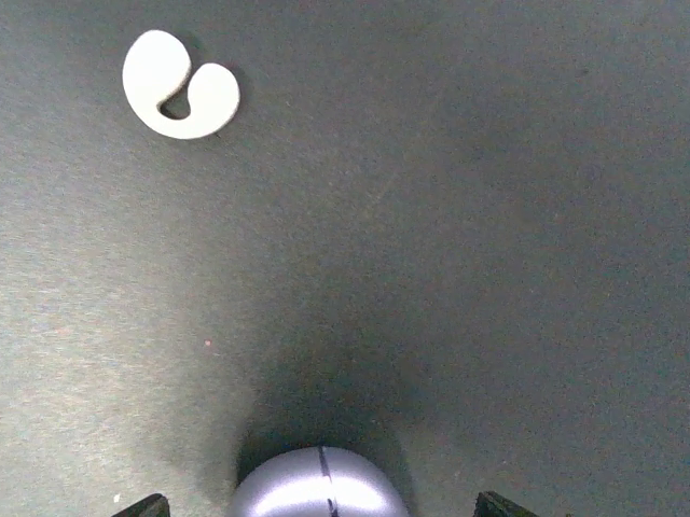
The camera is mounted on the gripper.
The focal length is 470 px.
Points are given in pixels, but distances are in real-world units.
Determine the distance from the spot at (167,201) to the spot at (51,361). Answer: 5.2cm.
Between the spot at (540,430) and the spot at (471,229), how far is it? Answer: 5.9cm.
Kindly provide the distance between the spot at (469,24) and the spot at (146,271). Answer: 11.2cm.
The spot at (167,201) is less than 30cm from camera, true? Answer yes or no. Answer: Yes.
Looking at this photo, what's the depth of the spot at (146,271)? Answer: 12.0cm.
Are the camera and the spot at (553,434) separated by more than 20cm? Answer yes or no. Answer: No.
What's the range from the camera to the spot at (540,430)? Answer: 13.3cm.
